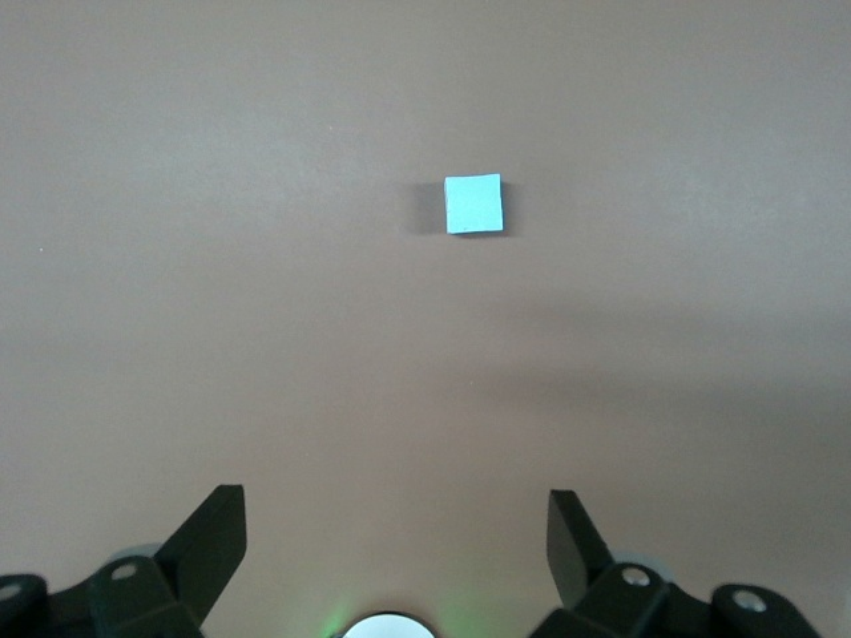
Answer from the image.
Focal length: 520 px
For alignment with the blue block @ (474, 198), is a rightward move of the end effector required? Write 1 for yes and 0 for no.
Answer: 1
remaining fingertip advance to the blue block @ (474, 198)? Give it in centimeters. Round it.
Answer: 40 cm
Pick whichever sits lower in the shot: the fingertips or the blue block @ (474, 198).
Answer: the fingertips
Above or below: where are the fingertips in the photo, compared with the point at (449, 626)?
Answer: above
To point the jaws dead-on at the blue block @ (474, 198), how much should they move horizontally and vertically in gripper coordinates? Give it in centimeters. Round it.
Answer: 6 cm to the right, 16 cm up
